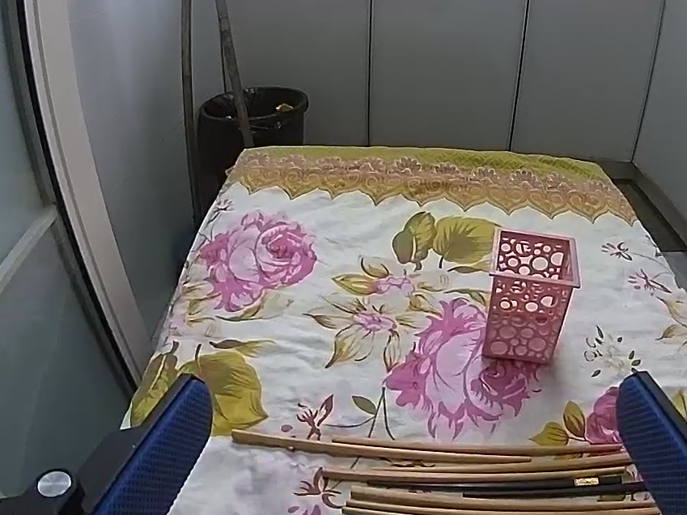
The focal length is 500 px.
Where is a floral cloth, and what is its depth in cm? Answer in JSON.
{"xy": [328, 312], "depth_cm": 50.3}
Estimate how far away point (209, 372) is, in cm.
41.5
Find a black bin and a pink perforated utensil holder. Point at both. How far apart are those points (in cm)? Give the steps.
Black bin: at (275, 119), depth: about 101.8 cm
Pink perforated utensil holder: at (518, 323), depth: about 43.7 cm
Offset across the image: about 51.6 cm
Depth offset = 101.8 - 43.7 = 58.1 cm
Straight-line distance = sqrt(offset across the image^2 + depth offset^2) = sqrt(51.6^2 + 58.1^2) = 77.7 cm
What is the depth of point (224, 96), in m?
1.155
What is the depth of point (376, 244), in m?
0.604
